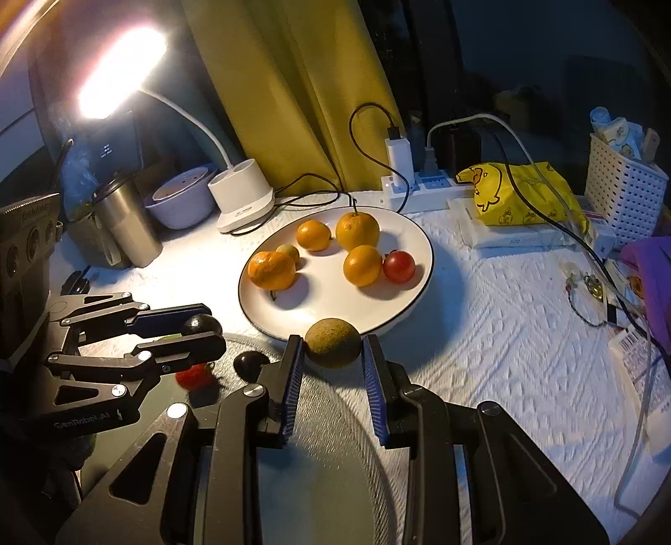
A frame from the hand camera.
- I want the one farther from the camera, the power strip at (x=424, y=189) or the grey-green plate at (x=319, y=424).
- The power strip is the more distant one.
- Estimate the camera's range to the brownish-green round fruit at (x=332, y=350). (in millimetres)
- I'd estimate 114 mm.
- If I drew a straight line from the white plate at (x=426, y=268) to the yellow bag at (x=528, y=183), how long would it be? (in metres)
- My estimate is 0.147 m.
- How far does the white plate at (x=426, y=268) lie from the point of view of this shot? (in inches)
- Its depth is about 7.9 in.
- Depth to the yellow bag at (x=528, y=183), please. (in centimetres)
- 19.0 cm or so.
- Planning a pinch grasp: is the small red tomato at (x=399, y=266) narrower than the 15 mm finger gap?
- No.
